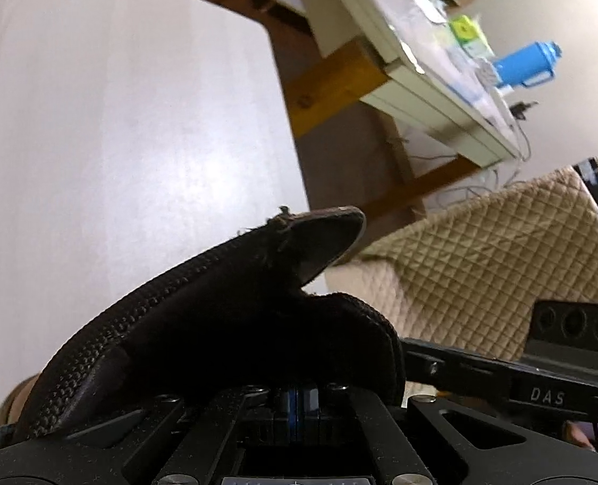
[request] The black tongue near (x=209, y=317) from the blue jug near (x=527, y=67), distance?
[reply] around 1615 mm
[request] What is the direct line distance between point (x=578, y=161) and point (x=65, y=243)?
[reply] around 1933 mm
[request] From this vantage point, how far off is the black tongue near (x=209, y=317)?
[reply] around 106 mm
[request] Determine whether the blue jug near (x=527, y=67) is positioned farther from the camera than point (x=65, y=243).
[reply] yep
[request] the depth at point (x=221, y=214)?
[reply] around 349 mm
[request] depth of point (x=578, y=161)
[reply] around 1476 mm
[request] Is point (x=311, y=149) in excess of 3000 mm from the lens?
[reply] nope
